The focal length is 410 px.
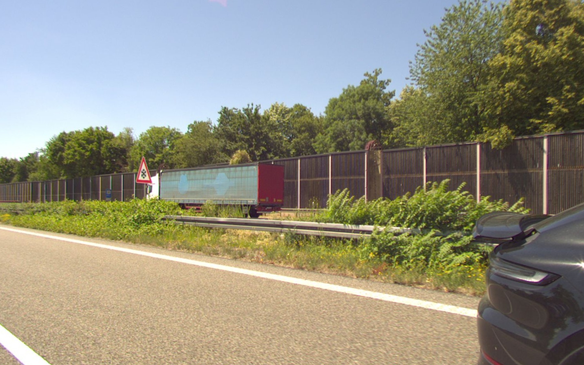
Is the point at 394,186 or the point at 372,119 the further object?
the point at 372,119

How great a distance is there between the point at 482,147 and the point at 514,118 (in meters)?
2.93

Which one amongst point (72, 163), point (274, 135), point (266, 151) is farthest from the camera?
point (72, 163)

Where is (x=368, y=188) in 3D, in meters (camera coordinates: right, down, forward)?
(6.01, 0.48, 32.06)

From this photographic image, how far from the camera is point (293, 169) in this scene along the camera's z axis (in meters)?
29.0

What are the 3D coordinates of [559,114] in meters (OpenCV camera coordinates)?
(15.69, -3.87, 23.46)

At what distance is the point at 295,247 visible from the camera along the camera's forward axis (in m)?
9.46

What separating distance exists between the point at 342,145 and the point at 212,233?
42.1 m

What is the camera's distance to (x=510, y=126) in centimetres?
2622

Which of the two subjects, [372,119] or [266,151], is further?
[372,119]

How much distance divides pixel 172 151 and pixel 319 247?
178ft

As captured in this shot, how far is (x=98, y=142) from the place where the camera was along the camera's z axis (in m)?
71.2

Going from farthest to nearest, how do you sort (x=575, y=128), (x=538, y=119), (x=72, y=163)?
1. (x=72, y=163)
2. (x=538, y=119)
3. (x=575, y=128)

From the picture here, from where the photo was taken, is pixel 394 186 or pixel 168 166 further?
pixel 168 166

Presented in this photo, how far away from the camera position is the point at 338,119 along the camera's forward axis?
55039 millimetres

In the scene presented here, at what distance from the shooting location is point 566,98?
23.0 meters

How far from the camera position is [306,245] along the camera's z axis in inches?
384

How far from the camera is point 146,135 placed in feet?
206

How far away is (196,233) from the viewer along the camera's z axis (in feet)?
43.1

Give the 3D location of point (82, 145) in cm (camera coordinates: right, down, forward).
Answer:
(-3533, -602, 7107)

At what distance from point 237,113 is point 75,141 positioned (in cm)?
3793

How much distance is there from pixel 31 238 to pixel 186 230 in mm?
6811

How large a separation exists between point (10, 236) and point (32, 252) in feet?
21.8
